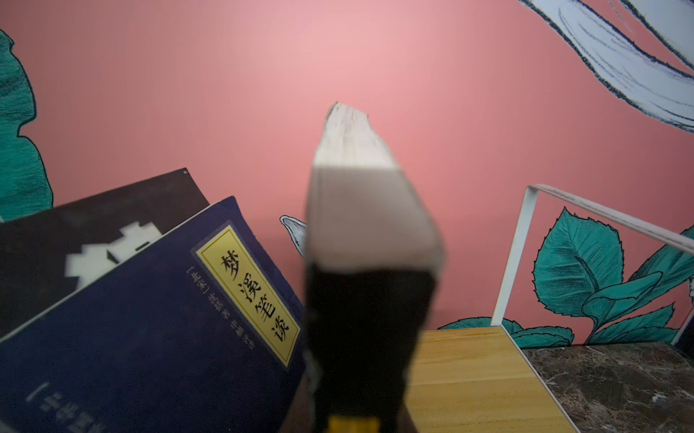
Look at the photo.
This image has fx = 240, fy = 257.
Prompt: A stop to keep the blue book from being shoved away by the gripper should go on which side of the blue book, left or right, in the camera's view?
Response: Left.

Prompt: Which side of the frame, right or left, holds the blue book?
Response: Left.

